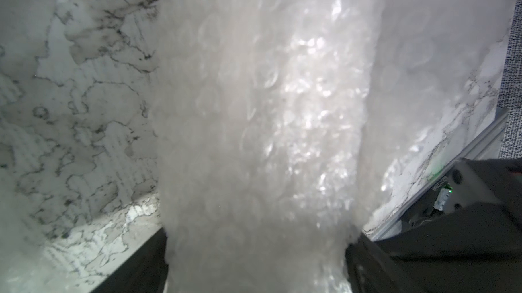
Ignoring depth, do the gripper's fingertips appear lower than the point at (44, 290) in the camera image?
no
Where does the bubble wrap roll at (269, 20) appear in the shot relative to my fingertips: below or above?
above
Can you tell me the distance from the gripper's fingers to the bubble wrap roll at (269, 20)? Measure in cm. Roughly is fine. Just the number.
9
